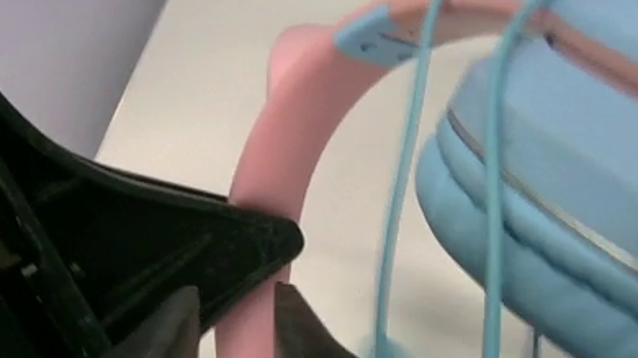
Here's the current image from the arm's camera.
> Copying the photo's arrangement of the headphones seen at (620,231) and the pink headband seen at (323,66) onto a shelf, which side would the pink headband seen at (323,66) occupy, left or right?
left
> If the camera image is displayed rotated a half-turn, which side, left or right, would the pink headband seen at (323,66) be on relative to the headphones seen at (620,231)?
right
